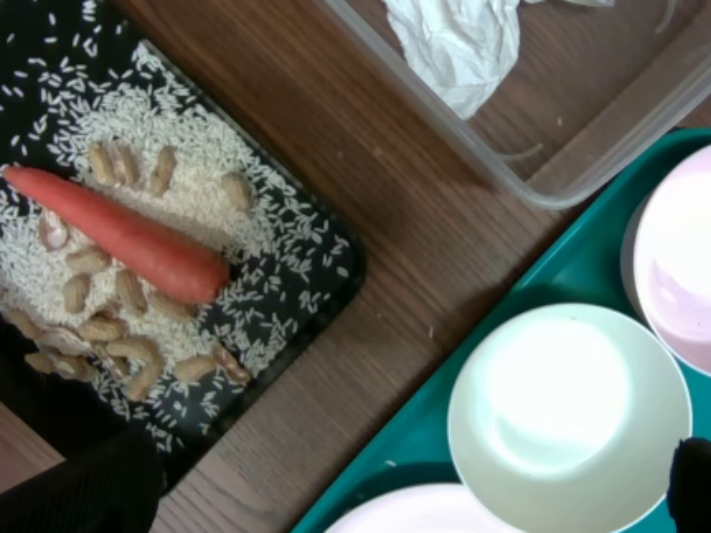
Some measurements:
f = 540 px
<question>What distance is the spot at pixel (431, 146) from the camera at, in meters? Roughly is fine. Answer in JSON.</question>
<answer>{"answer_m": 0.30}</answer>
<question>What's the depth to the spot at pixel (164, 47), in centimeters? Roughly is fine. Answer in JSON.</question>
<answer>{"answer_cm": 31}</answer>
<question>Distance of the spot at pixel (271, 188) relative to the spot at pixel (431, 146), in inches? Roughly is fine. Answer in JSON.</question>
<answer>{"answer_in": 4}</answer>
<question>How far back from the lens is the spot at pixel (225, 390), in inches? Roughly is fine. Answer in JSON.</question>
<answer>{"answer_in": 12}</answer>
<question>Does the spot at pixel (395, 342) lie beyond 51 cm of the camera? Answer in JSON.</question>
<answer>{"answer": false}</answer>
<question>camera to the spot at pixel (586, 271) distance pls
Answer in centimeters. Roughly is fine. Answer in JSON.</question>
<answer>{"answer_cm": 29}</answer>
